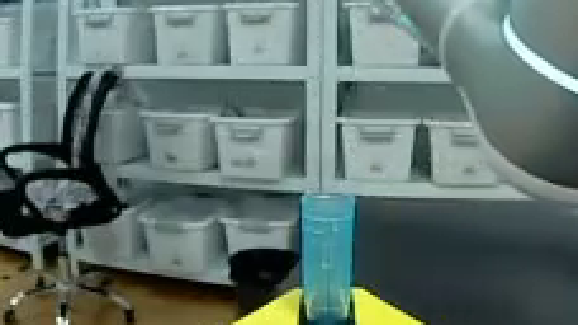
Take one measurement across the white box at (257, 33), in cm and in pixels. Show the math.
Actual size ≈ 28.5 cm
Opposite edges: (229, 33), (302, 33)
Size in pixels = 302 - 229 = 73 px
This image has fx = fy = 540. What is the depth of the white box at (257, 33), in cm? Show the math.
Depth = focal length · actual size / size in pixels = 540 · 28.5 / 73 = 210.8 cm
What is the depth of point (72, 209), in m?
1.645
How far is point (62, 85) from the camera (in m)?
2.182
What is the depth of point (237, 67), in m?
2.025
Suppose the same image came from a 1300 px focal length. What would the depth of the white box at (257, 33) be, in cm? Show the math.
Depth = focal length · actual size / size in pixels = 1300 · 28.5 / 73 = 507.5 cm
